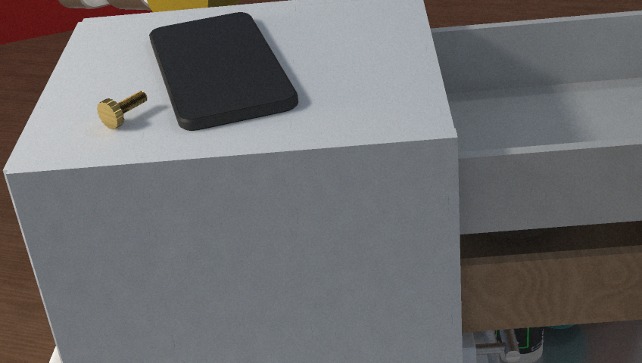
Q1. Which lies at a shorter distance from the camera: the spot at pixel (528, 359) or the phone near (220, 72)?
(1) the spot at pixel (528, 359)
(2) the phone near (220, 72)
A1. 2

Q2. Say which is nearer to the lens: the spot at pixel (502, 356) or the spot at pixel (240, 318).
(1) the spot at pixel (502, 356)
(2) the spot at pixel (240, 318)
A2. 2

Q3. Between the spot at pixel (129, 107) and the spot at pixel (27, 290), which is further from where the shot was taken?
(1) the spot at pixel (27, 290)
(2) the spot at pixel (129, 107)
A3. 1

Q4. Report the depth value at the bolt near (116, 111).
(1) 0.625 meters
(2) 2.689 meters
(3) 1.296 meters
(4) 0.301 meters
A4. 1

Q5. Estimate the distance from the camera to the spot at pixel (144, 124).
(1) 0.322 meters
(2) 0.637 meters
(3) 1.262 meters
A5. 2

